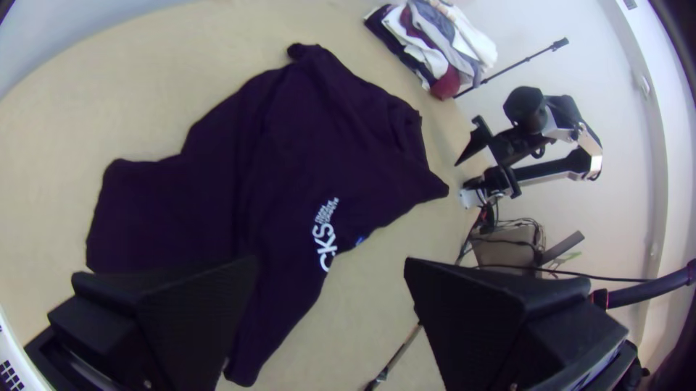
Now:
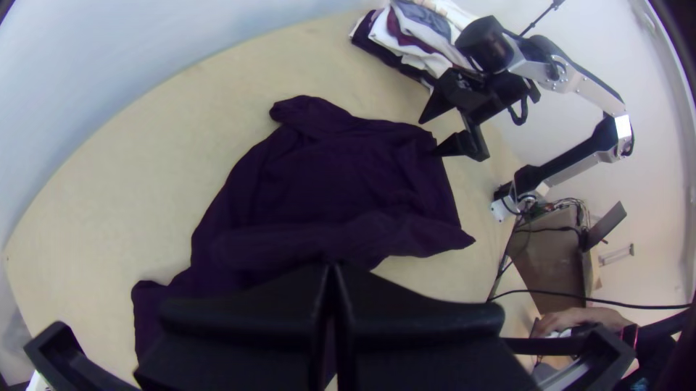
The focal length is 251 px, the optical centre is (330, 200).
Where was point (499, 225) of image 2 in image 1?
[464, 212]
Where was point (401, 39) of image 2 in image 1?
[410, 30]
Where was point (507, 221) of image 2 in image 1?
[472, 211]
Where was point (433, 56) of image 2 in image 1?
[433, 52]
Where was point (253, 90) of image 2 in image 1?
[274, 31]
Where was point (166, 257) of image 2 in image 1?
[153, 143]
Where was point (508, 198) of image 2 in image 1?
[478, 190]
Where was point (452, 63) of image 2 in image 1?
[448, 62]
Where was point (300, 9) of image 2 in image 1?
out of view
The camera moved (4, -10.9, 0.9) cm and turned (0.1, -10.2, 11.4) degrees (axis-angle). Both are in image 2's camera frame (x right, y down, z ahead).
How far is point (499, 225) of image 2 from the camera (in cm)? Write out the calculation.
Match in image 1: (464, 212)
Lens distortion: too large to triangulate
Depth ~ 50.8 cm
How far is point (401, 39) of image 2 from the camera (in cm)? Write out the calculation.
Match in image 1: (410, 30)
Lens distortion: too large to triangulate
Depth ~ 46.5 cm
